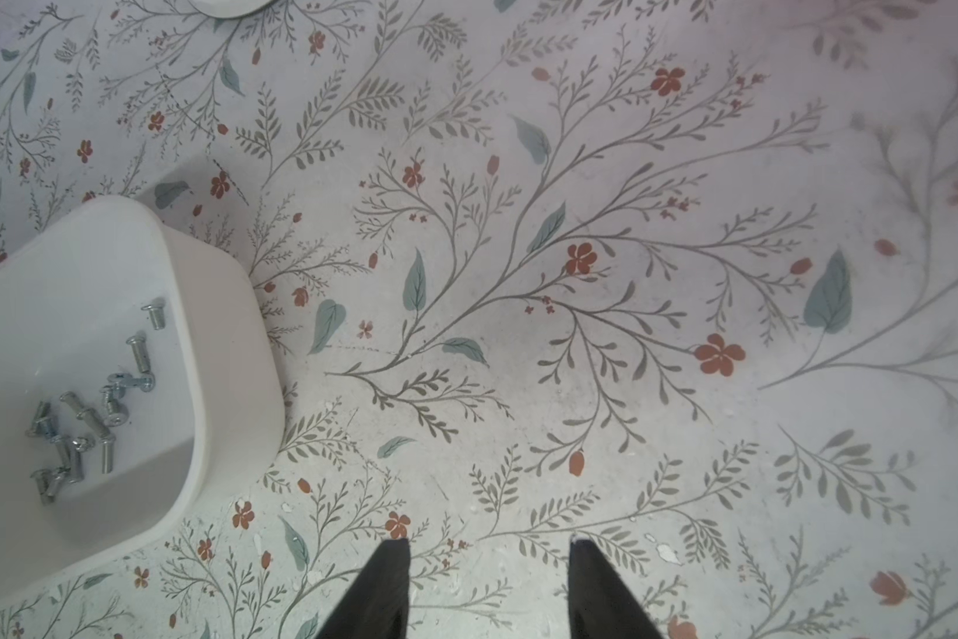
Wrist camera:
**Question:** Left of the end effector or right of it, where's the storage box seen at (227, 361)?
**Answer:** left

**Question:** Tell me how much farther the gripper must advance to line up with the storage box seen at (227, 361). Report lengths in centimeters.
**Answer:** 10.5

